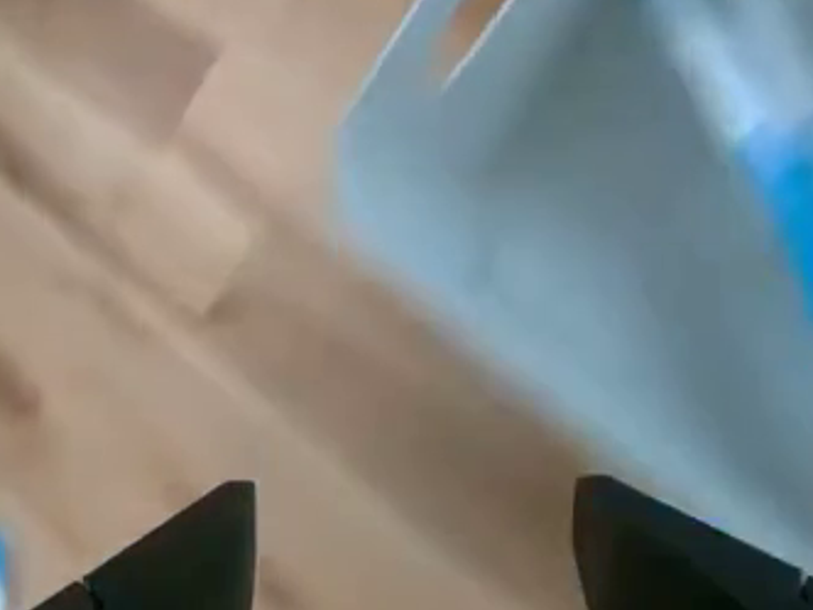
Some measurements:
Would lifting the white bin located at [552, 211] straight up in the picture leave it on the left side of the image?
no
Would the white bin located at [552, 211] have to move leftward in the picture to reach its centre?
yes
